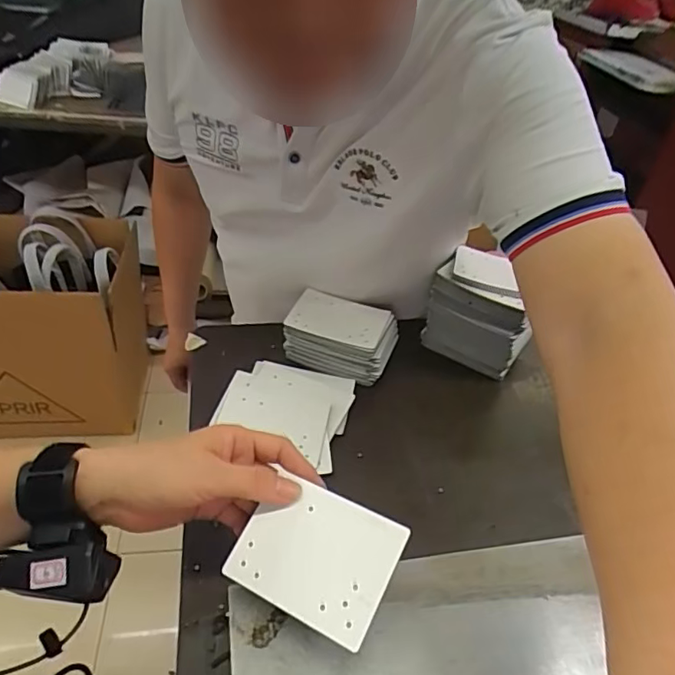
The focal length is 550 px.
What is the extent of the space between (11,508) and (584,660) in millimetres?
384

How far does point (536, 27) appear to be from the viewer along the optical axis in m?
0.449

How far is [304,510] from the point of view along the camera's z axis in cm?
36.8

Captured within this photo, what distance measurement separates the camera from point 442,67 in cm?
49.1

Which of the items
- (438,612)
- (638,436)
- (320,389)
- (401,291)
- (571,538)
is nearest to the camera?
(638,436)

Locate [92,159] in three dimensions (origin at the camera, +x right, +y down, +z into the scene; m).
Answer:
(-0.925, -0.673, 2.061)

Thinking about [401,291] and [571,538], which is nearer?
[571,538]

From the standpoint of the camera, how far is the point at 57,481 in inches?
13.23

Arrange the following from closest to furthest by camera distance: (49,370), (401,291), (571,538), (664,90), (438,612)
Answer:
(438,612), (571,538), (401,291), (49,370), (664,90)

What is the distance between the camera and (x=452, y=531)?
1.512ft

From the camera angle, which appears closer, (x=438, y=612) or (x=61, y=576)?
(x=61, y=576)

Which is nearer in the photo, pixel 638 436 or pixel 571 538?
pixel 638 436

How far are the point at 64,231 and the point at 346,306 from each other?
1.184 meters

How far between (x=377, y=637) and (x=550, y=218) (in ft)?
1.018

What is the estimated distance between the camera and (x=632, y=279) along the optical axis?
1.130 ft

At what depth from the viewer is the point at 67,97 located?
4.684 feet

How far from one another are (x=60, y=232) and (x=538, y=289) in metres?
1.404

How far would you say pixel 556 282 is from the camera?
378mm

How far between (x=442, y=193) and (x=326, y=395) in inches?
8.79

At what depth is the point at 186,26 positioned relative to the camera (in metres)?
0.446

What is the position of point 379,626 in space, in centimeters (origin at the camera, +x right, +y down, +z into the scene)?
(2.8, 19.4, 36.6)

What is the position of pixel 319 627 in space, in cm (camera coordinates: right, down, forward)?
(-1.1, 17.3, 32.6)

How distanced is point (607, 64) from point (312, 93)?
2.476 meters
